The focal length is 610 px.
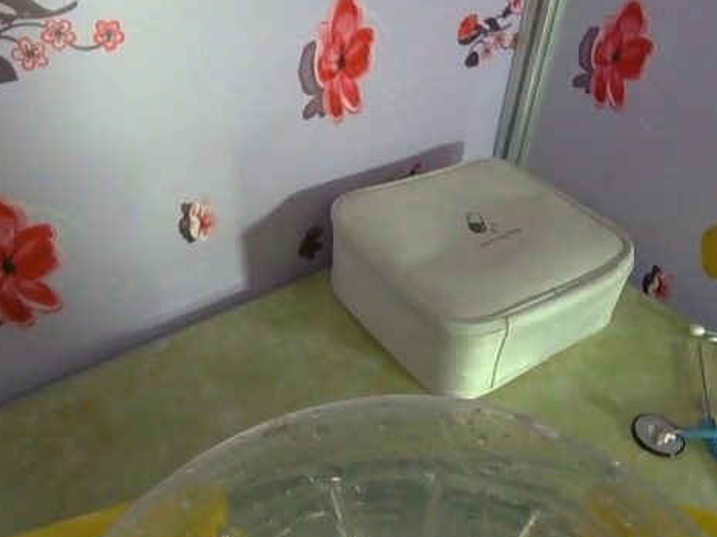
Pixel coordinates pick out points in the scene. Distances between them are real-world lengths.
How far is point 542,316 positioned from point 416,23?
0.325 meters

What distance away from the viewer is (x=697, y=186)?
0.645 meters

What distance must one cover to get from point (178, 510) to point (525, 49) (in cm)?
75.0

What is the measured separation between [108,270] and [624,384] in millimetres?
485

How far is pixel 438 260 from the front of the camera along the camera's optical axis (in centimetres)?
54.7

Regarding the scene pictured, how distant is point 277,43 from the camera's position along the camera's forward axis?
0.528 m

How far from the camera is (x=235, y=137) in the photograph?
549mm

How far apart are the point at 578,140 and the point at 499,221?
0.223 metres

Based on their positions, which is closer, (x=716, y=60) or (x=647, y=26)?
(x=716, y=60)

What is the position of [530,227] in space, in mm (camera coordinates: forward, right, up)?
(598, 173, 41)

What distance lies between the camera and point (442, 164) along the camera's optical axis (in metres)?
0.759

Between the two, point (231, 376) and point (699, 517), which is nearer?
point (699, 517)

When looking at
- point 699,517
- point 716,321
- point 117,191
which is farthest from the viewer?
point 716,321

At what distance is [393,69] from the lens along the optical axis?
627 millimetres

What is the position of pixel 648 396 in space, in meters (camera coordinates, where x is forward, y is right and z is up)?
(0.552, 0.276, -0.122)

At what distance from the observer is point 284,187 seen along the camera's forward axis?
61.3cm

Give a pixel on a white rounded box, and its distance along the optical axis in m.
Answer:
(481, 267), 0.542 m

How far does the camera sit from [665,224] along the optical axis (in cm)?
69.0
